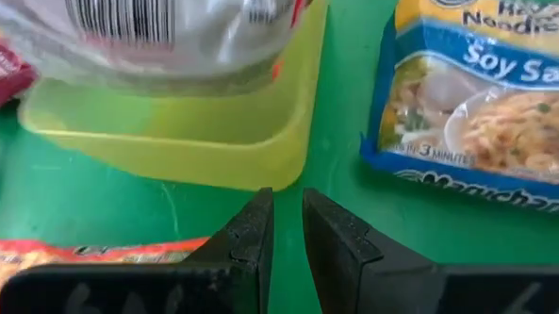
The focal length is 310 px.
Is the blue soy-sauce packet near <474, 97> on the gripper's right or left side?
right
How far ahead along the tool axis is the blue soy-sauce packet near <474, 97> from the TCP?
3.6 cm
In the eye-in-hand camera, how far vertically is the blue soy-sauce packet near <474, 97> from the gripper's approach line?
up: 3.0 cm
